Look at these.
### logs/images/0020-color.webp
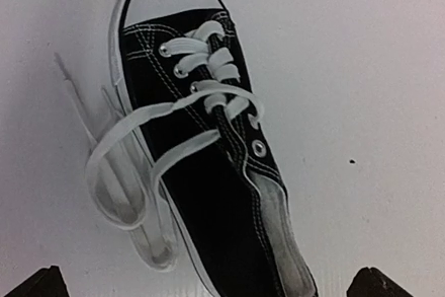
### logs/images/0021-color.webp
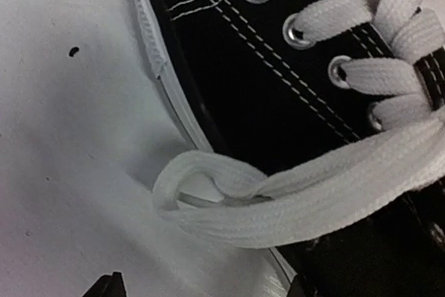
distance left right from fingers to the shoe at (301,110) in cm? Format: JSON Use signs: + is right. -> {"right_cm": 2.3}
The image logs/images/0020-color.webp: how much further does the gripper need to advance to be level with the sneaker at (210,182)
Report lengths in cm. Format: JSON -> {"value_cm": 9.8}
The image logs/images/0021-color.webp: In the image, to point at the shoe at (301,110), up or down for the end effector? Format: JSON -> {"value": "up"}
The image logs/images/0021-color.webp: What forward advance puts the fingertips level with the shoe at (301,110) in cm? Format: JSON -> {"value_cm": 1.7}
